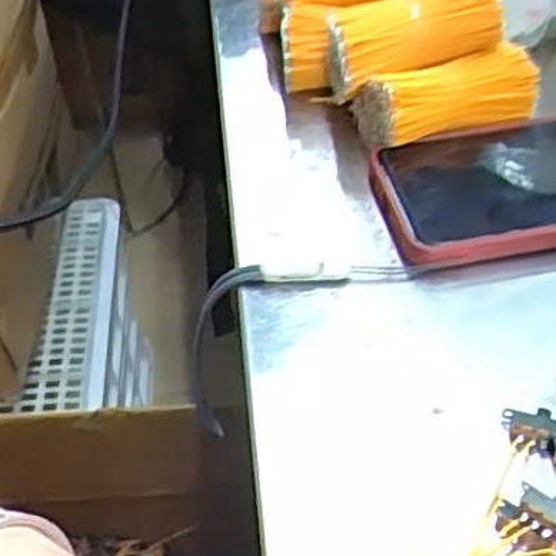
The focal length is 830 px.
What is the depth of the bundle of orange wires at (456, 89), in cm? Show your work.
Opposite edges: (356, 126), (540, 74)
Physical size: about 9.4 cm
Apparent size = sqrt((540 - 356)^2 + (126 - 74)^2) = 191 px
Distance from the camera = focal length * physical size / apparent size = 830 * 9.4 / 191 = 40.8 cm
